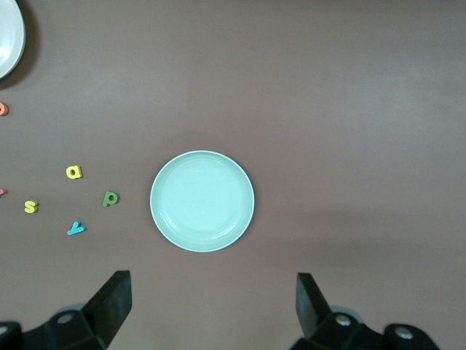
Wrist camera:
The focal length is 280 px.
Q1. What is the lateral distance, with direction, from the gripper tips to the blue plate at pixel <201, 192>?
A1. 0.051 m to the left, more or less.

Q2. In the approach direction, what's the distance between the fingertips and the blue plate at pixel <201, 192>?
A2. Around 0.393 m to go.

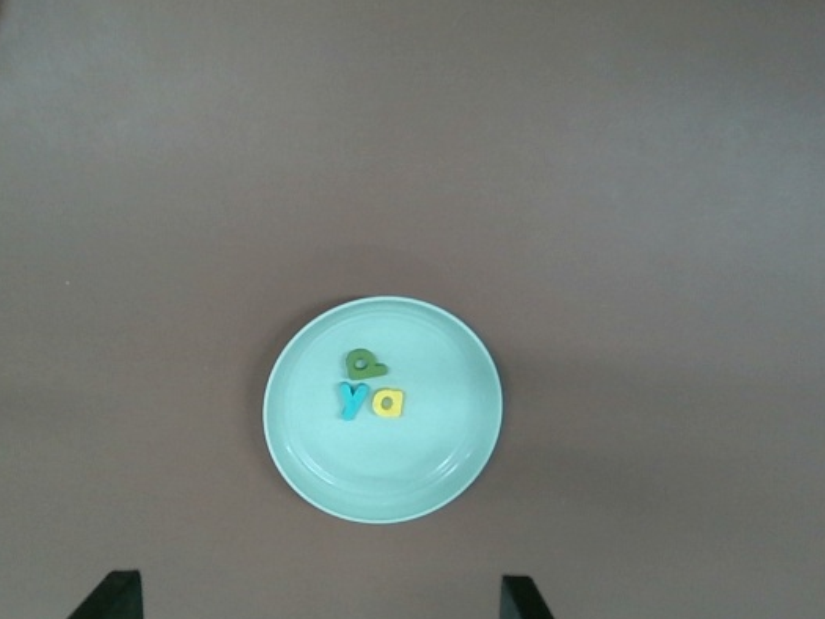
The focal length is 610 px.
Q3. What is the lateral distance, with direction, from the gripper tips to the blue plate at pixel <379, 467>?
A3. 0.025 m to the right, more or less.

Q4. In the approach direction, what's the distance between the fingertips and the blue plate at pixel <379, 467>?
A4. Around 0.367 m to go.

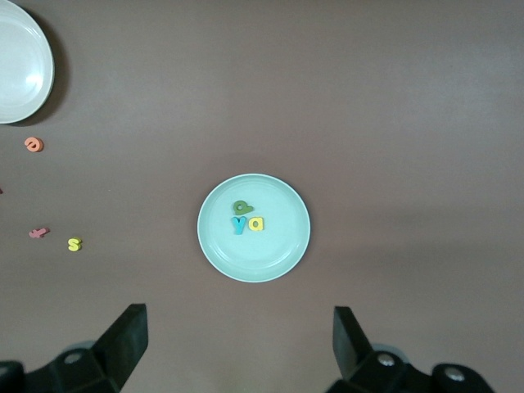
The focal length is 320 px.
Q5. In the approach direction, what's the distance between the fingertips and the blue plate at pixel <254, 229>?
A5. Around 0.410 m to go.

